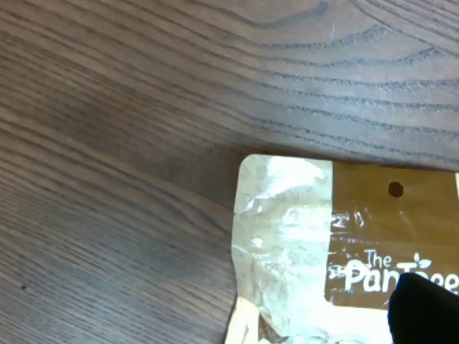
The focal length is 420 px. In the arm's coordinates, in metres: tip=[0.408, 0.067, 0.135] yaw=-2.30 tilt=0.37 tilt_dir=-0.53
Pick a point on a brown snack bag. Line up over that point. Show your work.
Brown snack bag: at (344, 224)
Spot straight below the gripper: (203, 180)
Error right in the image ≈ 0.066 m
Error up in the image ≈ -0.011 m
Image right, in the arm's axes = (cos(yaw), sin(yaw)) = (cos(-2.30), sin(-2.30)) = (-0.666, -0.746)
Image up, in the arm's axes = (-sin(yaw), cos(yaw)) = (0.746, -0.666)
Move = error right * image right + error up * image up = 0.066 * (-0.666, -0.746) + (-0.011) * (0.746, -0.666) = (-0.052, -0.042) m
New position = tip + move = (0.408, 0.067) + (-0.052, -0.042) = (0.356, 0.025) m
Distance to move = sqrt((-0.052)^2 + (-0.042)^2) = 0.067 m
Lined up to begin with (within 0.02 m)? 0.067 >= 0.02, so no
